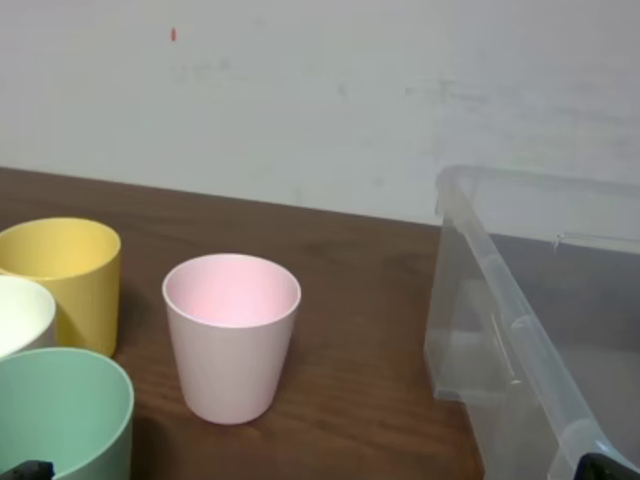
Q1. To widen the gap between the green cup located at column 43, row 408 and the pink cup located at column 230, row 293 by moving only the pink cup located at column 230, row 293, should it be shoved left or right in the image?
A1. Right.

Q2. If the robot finishes with the green cup located at column 43, row 408 and moves on to the pink cup located at column 230, row 293, is its sideways motion in the image to the right or left?
A2. Right.

Q3. Measuring sideways from the container located at column 591, row 268, which edge of the frame, left or right, could a ruler reach only in the longest distance?
A3. Left.

